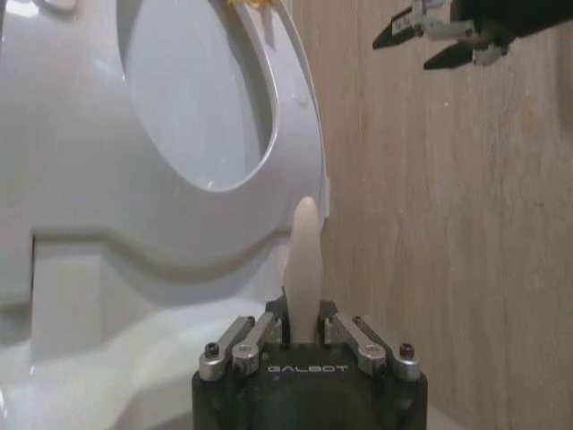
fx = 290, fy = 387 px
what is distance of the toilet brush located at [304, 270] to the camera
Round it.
About 7 in.
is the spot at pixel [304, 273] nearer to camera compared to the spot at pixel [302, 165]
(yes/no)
Yes.
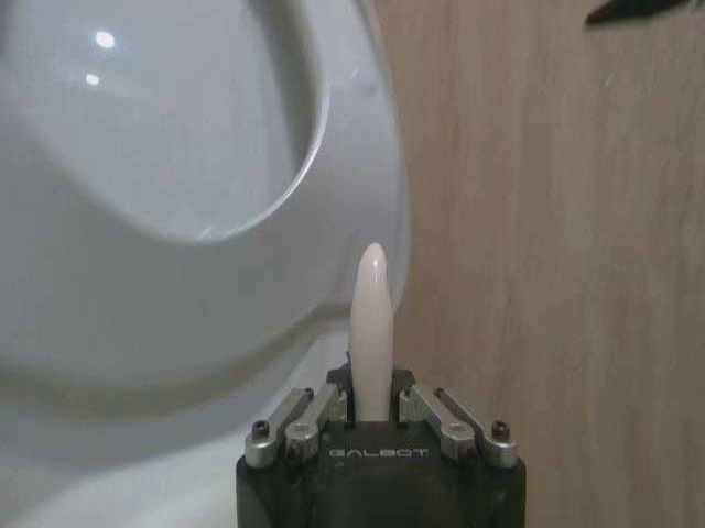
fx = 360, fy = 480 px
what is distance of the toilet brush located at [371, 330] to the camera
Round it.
About 7 in.
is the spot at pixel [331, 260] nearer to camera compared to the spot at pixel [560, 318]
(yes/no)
Yes.
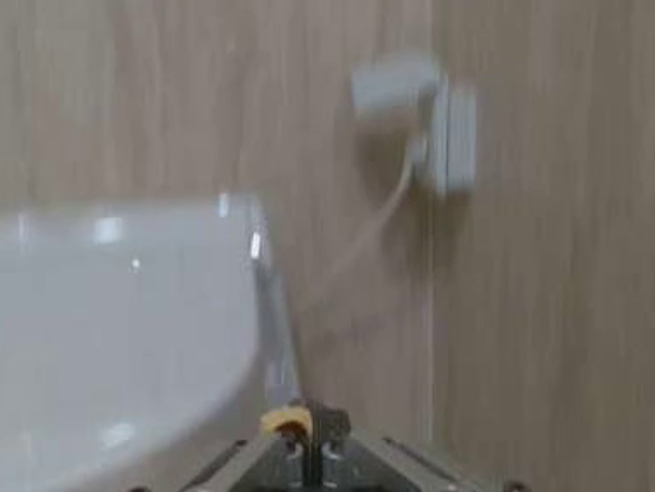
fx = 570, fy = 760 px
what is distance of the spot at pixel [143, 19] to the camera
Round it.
About 29 in.
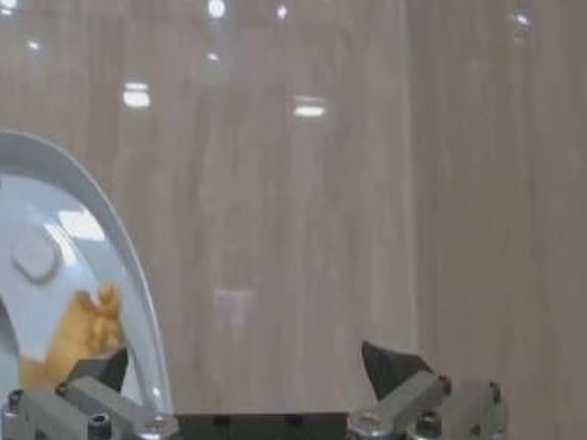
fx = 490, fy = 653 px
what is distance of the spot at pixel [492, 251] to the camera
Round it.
About 23 in.
